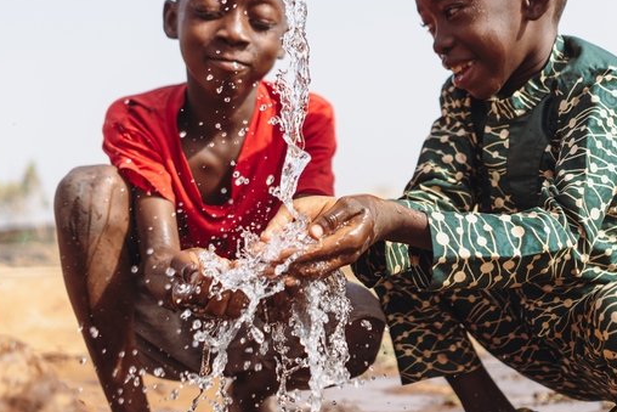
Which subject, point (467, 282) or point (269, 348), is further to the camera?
point (269, 348)

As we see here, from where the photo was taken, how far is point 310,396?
3.33m

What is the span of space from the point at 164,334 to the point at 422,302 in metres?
0.71

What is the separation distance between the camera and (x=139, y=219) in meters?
2.50

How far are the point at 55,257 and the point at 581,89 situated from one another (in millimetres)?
10285

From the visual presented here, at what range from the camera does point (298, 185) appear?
2692 millimetres

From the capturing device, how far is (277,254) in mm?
1969

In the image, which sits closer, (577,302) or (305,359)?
(577,302)

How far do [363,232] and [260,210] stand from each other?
2.48ft

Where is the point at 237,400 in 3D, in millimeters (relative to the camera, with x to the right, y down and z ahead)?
(-208, 574, 2918)

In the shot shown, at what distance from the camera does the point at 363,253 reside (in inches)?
87.4

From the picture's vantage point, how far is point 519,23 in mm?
2511

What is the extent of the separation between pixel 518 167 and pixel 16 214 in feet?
60.7

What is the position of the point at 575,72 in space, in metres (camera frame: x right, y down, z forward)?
(0.69, -0.34, 2.46)

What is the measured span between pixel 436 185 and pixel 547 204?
0.44m

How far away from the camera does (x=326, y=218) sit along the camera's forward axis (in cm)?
197

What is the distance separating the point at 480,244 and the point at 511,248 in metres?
0.07

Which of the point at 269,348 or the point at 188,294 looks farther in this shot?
the point at 269,348

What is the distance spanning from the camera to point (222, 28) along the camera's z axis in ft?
8.85

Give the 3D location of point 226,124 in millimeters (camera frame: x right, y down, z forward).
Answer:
(-234, -234, 2816)

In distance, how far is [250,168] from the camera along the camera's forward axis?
9.06ft
